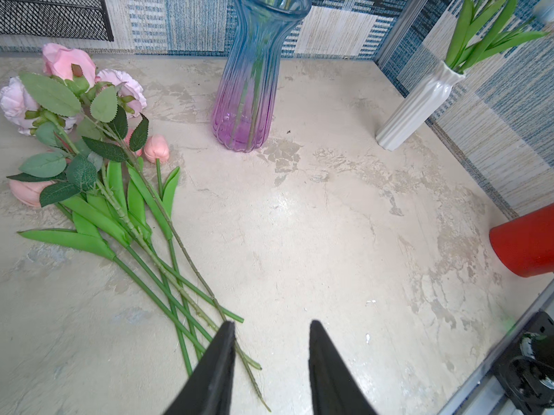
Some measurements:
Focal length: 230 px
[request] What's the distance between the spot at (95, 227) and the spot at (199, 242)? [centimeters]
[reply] It's about 12.2 centimeters.
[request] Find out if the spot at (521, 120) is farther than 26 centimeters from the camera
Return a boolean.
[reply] true
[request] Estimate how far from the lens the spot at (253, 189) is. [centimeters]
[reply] About 39.2 centimeters.
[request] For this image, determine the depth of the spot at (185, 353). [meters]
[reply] 0.260 meters from the camera.
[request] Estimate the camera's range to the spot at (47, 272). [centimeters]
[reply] It's about 25.9 centimeters away.
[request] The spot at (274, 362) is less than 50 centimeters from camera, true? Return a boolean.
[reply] true
